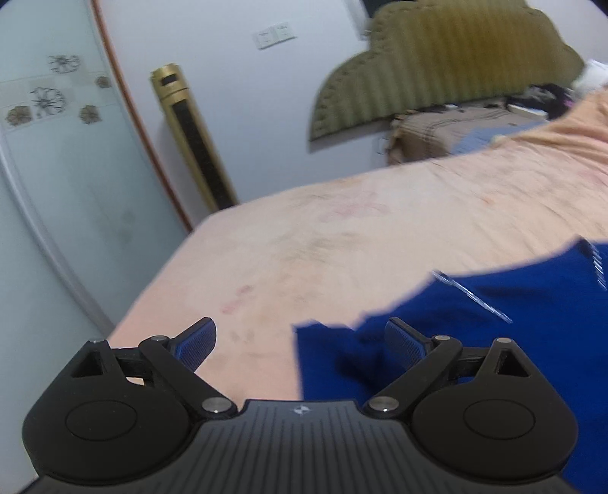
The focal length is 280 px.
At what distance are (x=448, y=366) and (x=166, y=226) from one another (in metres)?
1.364

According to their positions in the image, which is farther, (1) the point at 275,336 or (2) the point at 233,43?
(2) the point at 233,43

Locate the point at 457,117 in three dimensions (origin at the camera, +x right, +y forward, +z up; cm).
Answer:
(60.0, 88.8, 52.2)

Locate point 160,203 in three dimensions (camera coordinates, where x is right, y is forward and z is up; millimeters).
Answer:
(-674, 1235, 237)

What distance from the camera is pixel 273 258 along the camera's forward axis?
397mm

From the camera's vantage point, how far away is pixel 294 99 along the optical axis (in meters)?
1.136

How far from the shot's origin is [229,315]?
0.321 m

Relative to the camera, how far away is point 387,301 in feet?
0.858

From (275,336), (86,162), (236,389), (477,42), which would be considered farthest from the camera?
(477,42)

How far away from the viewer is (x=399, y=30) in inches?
36.27

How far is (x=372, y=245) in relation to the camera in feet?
1.123

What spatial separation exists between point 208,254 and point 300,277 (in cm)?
21.4

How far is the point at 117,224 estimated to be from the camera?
90.9 cm

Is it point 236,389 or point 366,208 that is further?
point 366,208

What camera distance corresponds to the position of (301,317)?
0.925 ft

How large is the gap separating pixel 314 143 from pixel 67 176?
103.7 centimetres

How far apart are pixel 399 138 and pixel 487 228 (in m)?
0.927

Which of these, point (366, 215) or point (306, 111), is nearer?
point (366, 215)

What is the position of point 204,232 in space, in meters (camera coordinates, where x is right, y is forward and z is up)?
(-0.203, 0.576, 0.043)

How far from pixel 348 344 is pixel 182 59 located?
1387mm

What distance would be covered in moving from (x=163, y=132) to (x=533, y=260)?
1452 mm

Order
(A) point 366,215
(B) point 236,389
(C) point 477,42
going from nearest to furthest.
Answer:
(B) point 236,389
(A) point 366,215
(C) point 477,42

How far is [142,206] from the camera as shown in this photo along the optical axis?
1.089 m
